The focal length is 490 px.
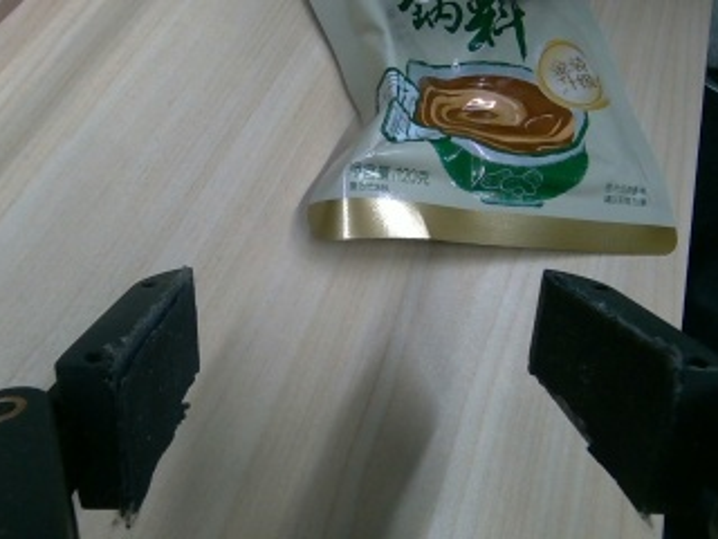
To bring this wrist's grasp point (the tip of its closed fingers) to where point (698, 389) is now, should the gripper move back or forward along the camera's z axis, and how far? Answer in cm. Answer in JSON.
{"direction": "back", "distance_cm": 5.0}

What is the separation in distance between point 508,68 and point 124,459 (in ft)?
0.505

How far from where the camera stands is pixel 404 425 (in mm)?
126

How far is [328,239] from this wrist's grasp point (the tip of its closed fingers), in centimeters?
2.3

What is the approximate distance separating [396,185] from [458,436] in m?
0.069

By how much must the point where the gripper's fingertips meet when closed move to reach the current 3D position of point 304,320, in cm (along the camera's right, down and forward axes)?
(-1.6, 0.6, 1.5)

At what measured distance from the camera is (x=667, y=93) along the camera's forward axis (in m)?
0.197

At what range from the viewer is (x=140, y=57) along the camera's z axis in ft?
0.471

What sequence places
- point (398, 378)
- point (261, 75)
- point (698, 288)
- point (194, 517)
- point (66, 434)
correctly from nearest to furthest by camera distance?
point (66, 434), point (194, 517), point (398, 378), point (261, 75), point (698, 288)

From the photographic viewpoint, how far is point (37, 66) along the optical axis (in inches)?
5.27

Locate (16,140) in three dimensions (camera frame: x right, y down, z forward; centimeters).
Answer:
(-9.3, -3.5, 12.5)

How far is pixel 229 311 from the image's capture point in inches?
4.92

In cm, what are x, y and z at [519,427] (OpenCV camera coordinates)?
(4.3, 4.3, 13.4)

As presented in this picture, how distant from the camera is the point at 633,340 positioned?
7.0cm

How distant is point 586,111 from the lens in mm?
165

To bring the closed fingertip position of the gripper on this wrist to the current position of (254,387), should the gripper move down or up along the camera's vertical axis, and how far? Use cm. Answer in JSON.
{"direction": "down", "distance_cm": 2.2}

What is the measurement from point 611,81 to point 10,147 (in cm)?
20.0

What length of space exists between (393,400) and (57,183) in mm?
106

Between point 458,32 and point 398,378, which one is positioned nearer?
point 398,378

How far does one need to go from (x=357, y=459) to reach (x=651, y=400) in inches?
2.84

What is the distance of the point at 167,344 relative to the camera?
77mm

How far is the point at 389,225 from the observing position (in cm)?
13.1

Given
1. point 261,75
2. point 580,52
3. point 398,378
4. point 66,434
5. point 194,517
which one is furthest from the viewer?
point 580,52

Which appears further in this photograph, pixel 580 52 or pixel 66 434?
pixel 580 52

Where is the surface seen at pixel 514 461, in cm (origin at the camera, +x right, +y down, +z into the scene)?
(4.1, 5.0, 13.1)

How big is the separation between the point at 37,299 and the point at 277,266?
0.197ft
